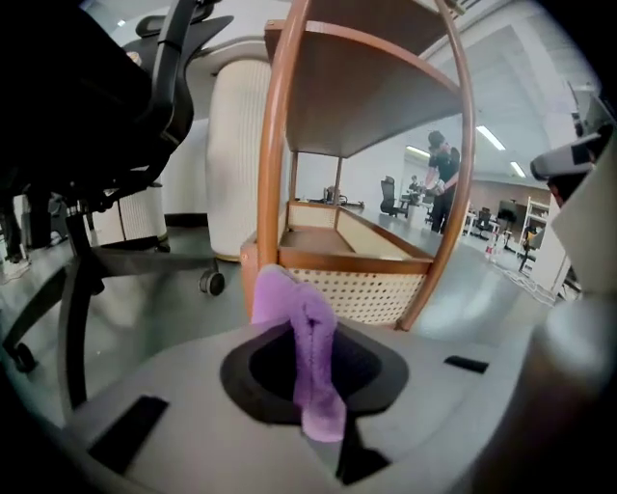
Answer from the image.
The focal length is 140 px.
The image puts the spot at (314, 165) at a depth of 308.0cm.
The depth of the spot at (352, 293) is 18.7cm.
Along the camera's viewing axis, the spot at (177, 250) is 47.5cm out.
The range from the camera to the spot at (378, 180) is 327.1cm.
